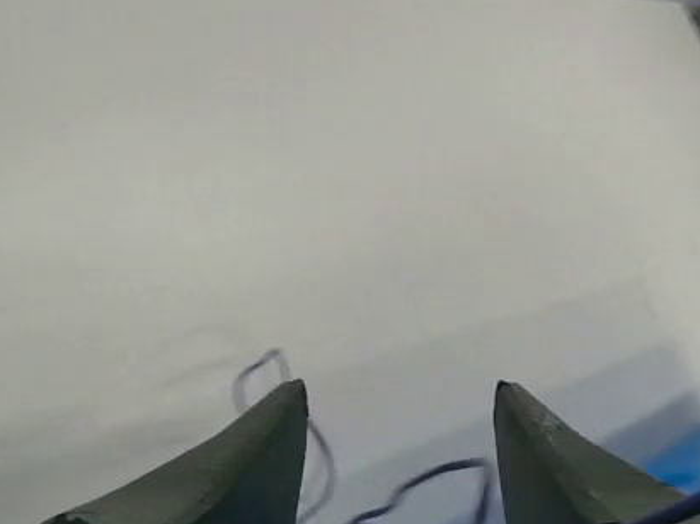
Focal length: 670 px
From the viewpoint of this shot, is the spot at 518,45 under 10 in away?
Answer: No.
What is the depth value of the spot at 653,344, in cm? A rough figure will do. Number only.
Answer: 48
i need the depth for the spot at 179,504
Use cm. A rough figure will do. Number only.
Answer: 8
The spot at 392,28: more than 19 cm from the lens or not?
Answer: Yes.
